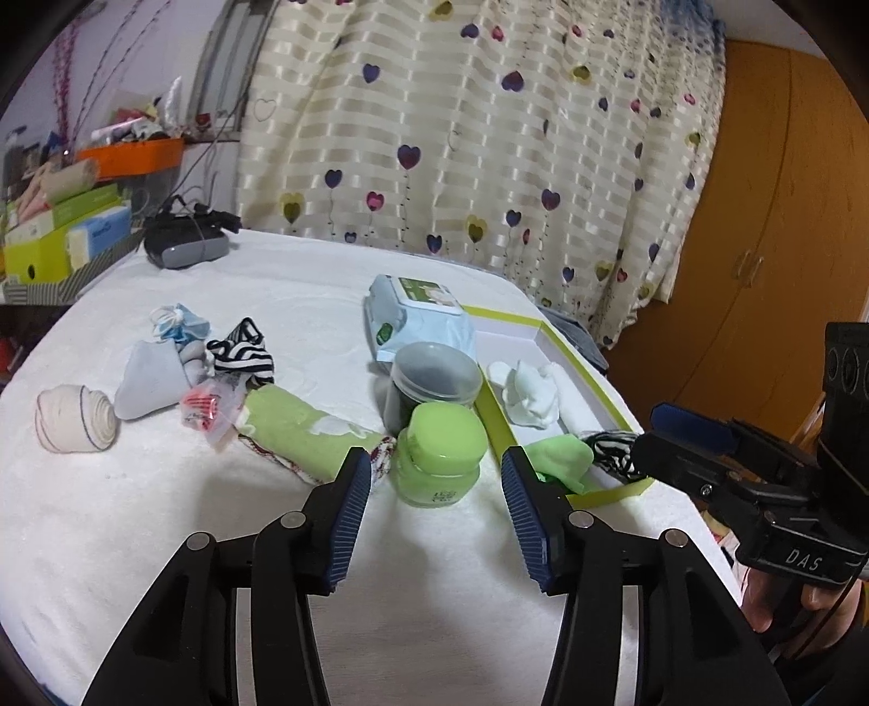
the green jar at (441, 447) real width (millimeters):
54
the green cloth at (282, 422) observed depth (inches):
7.8
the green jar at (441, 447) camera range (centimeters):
19.1
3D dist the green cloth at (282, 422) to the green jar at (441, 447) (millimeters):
103
